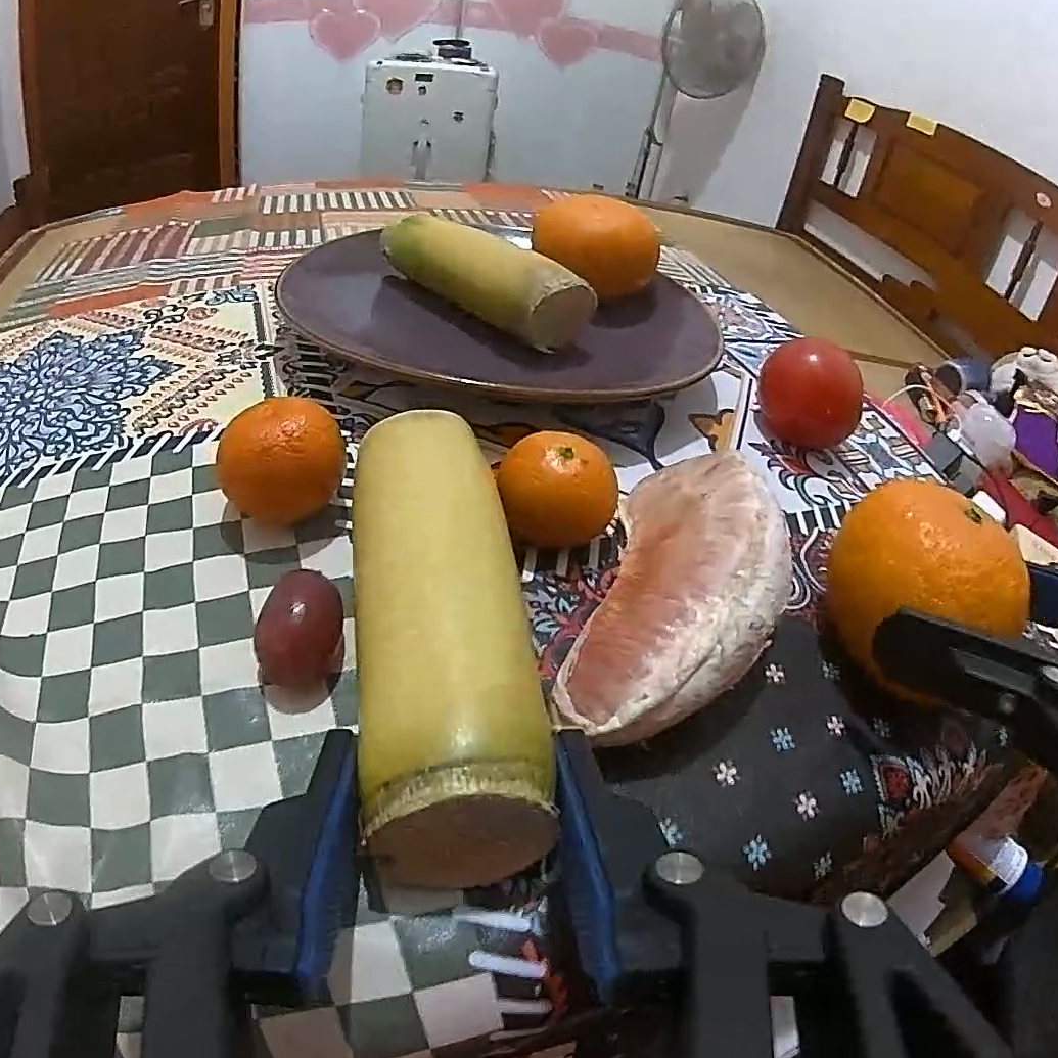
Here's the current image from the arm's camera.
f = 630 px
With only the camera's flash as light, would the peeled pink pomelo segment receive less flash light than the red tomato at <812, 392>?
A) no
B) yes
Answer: A) no
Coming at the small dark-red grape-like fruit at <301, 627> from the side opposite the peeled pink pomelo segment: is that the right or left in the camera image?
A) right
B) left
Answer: B) left
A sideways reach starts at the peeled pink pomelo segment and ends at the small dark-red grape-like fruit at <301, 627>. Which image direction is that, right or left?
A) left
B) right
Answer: A) left
